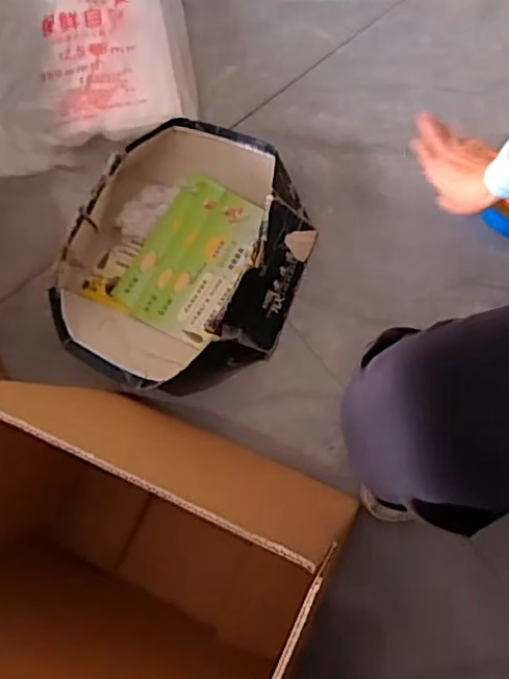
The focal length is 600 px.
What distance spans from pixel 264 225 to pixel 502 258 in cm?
32.7

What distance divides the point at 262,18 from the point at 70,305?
20.07 inches

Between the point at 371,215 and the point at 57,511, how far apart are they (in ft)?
1.736

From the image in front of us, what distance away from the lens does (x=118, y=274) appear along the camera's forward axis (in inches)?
34.46

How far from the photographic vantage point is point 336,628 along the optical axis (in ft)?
2.453

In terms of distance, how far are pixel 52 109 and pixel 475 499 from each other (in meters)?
0.823

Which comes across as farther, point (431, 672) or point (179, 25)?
point (179, 25)

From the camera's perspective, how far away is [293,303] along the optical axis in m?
0.817

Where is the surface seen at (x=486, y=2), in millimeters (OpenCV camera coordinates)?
(358, -525, 815)

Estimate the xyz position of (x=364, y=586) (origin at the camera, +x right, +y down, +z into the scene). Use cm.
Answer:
(14.3, 28.8, 75.7)

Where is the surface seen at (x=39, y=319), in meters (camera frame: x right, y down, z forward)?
(-0.284, -0.042, 0.931)

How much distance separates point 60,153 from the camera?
3.003 ft

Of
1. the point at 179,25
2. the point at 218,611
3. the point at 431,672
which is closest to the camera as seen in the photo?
the point at 431,672

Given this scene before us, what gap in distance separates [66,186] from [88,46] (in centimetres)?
20.9

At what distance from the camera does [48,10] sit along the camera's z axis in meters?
0.922

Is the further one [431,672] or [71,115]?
[71,115]

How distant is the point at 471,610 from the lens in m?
0.727

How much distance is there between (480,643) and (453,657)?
1.40 inches

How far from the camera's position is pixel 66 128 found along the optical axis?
90.0 cm

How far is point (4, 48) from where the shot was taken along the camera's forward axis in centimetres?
95.2

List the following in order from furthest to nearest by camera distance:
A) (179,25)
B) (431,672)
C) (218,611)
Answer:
(179,25) > (218,611) > (431,672)

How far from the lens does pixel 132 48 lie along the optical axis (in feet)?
2.893
